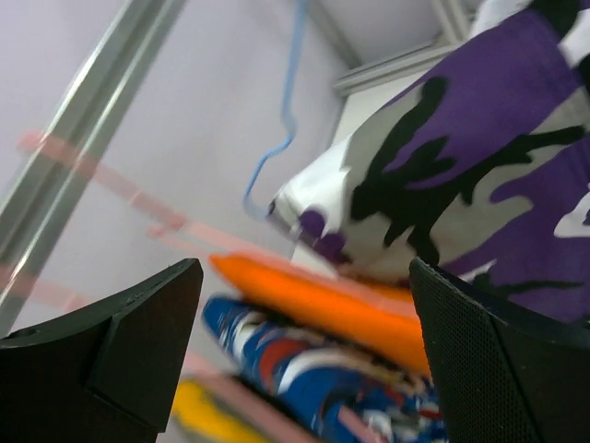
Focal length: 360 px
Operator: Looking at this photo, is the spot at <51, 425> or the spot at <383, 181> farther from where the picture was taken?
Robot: The spot at <383, 181>
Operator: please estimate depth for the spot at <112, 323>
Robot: 8.4 centimeters
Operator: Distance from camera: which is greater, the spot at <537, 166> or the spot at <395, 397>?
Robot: The spot at <395, 397>
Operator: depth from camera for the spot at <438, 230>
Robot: 25.8 centimeters
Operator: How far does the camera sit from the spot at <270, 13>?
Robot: 76.0 centimeters
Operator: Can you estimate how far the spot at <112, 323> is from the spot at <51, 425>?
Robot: 2.2 centimeters
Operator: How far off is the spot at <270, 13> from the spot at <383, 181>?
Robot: 67.5 centimeters
